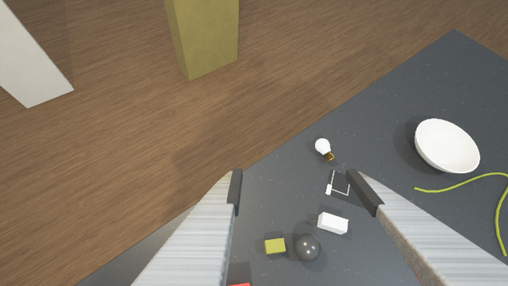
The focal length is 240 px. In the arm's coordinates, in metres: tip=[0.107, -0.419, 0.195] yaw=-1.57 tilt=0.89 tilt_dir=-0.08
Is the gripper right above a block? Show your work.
Block: pixel (274, 245)
Going straight down, the gripper lands at: (253, 242)
Offset right in the picture ≈ 0.032 m
Offset up in the picture ≈ -0.008 m
Picture right, in the arm's axes = (cos(yaw), sin(yaw)) = (cos(-1.57), sin(-1.57)) = (0.001, -1.000)
Picture up, in the arm's axes = (-sin(yaw), cos(yaw)) = (1.000, 0.001)
Move = offset right × picture right + offset up × picture up = 0.032 × (0.001, -1.000) + (-0.008) × (1.000, 0.001) = (-0.008, -0.032) m
Target = tip + move = (0.107, -0.419) + (-0.008, -0.032) = (0.099, -0.451) m
Length of the move = √((-0.008)² + (-0.032)²) = 0.033 m
Lined up (within 0.02 m)? 0.033 ≥ 0.02, so no
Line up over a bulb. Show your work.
Bulb: pixel (325, 148)
Going straight down, the gripper lands at: (253, 242)
Offset right in the picture ≈ 0.138 m
Offset up in the picture ≈ 0.171 m
Picture right, in the arm's axes = (cos(yaw), sin(yaw)) = (cos(-1.57), sin(-1.57)) = (0.001, -1.000)
Picture up, in the arm's axes = (-sin(yaw), cos(yaw)) = (1.000, 0.001)
Move = offset right × picture right + offset up × picture up = 0.138 × (0.001, -1.000) + 0.171 × (1.000, 0.001) = (0.171, -0.138) m
Target = tip + move = (0.107, -0.419) + (0.171, -0.138) = (0.278, -0.557) m
Length of the move = √(0.171² + (-0.138)²) = 0.220 m
Lined up before moving (within 0.02 m)? 0.220 ≥ 0.02, so no
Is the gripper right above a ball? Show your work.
Ball: pixel (307, 247)
Going straight down, the gripper lands at: (253, 242)
Offset right in the picture ≈ 0.078 m
Offset up in the picture ≈ -0.012 m
Picture right, in the arm's axes = (cos(yaw), sin(yaw)) = (cos(-1.57), sin(-1.57)) = (0.001, -1.000)
Picture up, in the arm's axes = (-sin(yaw), cos(yaw)) = (1.000, 0.001)
Move = offset right × picture right + offset up × picture up = 0.078 × (0.001, -1.000) + (-0.012) × (1.000, 0.001) = (-0.012, -0.078) m
Target = tip + move = (0.107, -0.419) + (-0.012, -0.078) = (0.095, -0.497) m
Length of the move = √((-0.012)² + (-0.078)²) = 0.079 m
Lined up (within 0.02 m)? 0.079 ≥ 0.02, so no
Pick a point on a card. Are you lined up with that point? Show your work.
Card: pixel (341, 188)
Going straight down, the gripper lands at: (253, 242)
Offset right in the picture ≈ 0.169 m
Offset up in the picture ≈ 0.099 m
Picture right, in the arm's axes = (cos(yaw), sin(yaw)) = (cos(-1.57), sin(-1.57)) = (0.001, -1.000)
Picture up, in the arm's axes = (-sin(yaw), cos(yaw)) = (1.000, 0.001)
Move = offset right × picture right + offset up × picture up = 0.169 × (0.001, -1.000) + 0.099 × (1.000, 0.001) = (0.099, -0.169) m
Target = tip + move = (0.107, -0.419) + (0.099, -0.169) = (0.206, -0.588) m
Length of the move = √(0.099² + (-0.169)²) = 0.196 m
Lined up (within 0.02 m)? 0.196 ≥ 0.02, so no
